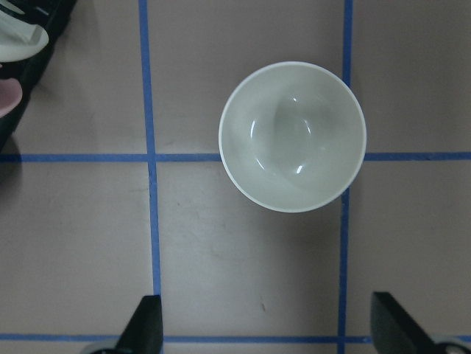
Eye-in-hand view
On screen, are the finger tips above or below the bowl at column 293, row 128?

In the shot, the finger tips are below the bowl at column 293, row 128.

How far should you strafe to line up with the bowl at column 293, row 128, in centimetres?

Best guess: 5.3 cm right.

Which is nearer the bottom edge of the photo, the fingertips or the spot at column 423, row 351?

The spot at column 423, row 351 is nearer the bottom of the photo than the fingertips.

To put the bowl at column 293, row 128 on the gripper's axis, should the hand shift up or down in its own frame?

It's up in the gripper's frame.

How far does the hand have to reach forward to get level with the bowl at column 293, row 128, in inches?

Close to 10.5 in.

